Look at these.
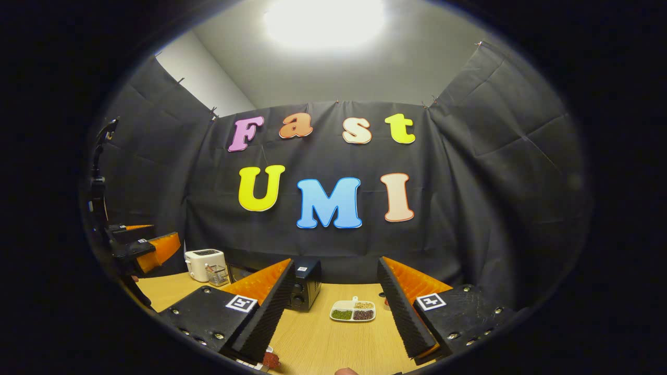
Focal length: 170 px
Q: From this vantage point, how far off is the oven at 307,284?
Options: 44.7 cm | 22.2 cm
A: 44.7 cm
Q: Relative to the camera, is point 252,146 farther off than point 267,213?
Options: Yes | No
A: Yes
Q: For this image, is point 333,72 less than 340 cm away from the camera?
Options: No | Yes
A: Yes
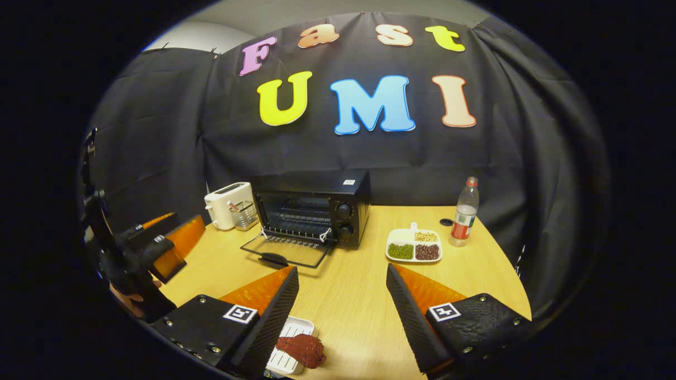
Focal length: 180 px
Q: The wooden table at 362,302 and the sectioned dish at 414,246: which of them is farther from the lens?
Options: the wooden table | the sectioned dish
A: the sectioned dish
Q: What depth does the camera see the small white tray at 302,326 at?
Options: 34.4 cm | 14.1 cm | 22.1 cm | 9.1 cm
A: 22.1 cm
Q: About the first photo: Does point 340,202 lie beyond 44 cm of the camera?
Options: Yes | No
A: Yes
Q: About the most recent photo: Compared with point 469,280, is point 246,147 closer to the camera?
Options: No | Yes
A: No
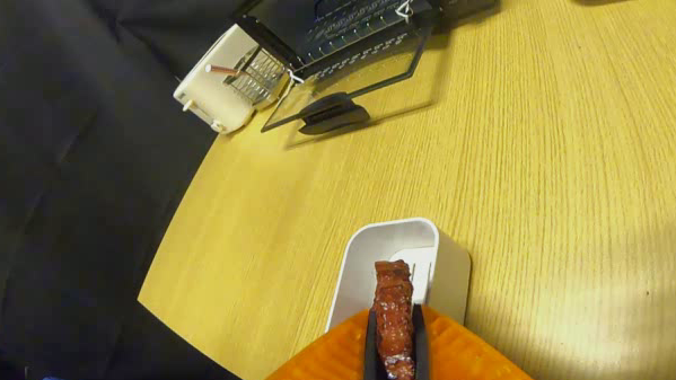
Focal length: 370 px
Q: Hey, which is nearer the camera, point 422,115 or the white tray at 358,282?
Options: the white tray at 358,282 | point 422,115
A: the white tray at 358,282
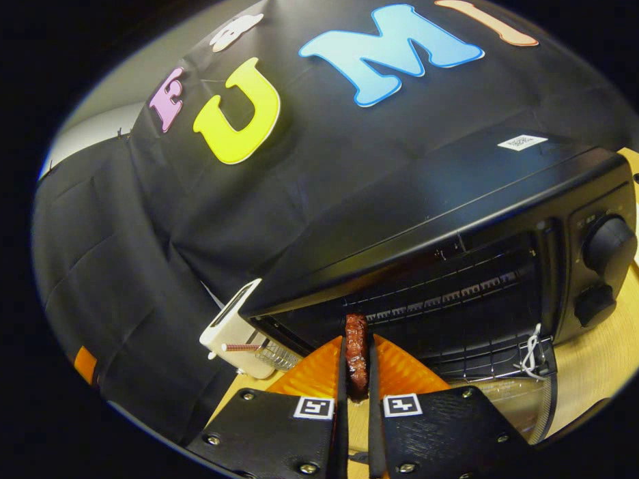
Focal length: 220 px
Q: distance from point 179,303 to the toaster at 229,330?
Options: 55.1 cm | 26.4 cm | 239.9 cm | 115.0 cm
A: 55.1 cm
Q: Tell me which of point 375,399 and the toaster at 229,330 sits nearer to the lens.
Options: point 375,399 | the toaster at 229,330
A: point 375,399
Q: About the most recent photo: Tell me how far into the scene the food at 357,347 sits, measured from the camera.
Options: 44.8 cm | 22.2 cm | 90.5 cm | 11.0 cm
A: 11.0 cm
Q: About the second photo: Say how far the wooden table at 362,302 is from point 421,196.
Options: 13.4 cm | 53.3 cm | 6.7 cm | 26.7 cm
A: 53.3 cm
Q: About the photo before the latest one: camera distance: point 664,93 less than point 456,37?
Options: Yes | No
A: Yes
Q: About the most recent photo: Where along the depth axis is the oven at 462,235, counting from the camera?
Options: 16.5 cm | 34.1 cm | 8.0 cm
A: 8.0 cm
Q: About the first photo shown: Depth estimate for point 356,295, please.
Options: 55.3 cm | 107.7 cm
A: 55.3 cm
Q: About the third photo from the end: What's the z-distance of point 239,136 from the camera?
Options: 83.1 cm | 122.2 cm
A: 83.1 cm
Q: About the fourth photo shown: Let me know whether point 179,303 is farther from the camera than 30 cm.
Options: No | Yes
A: Yes
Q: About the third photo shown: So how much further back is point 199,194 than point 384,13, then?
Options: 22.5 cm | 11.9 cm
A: 22.5 cm
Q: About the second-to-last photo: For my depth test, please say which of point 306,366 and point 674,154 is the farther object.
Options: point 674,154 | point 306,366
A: point 674,154
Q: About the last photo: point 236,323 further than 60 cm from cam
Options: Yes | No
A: No
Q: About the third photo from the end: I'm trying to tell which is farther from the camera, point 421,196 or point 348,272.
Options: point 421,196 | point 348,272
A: point 421,196
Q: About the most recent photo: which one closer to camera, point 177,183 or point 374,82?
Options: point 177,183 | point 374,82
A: point 374,82
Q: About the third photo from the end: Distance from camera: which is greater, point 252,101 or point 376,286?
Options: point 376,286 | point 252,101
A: point 252,101
